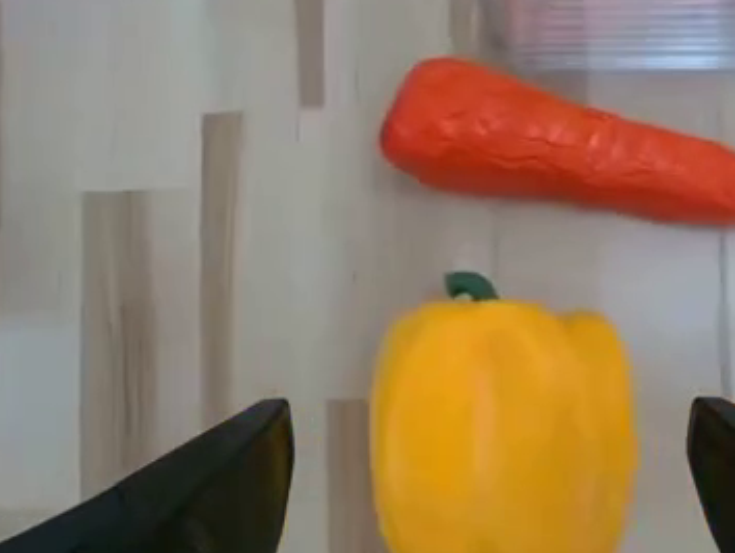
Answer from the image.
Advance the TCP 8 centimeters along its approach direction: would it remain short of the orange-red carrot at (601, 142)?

yes

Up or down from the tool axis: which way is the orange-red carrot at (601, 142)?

up

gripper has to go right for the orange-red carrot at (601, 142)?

yes

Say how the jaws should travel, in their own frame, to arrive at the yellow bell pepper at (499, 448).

0.5 centimeters to the right, 2.7 centimeters down and 3.8 centimeters forward

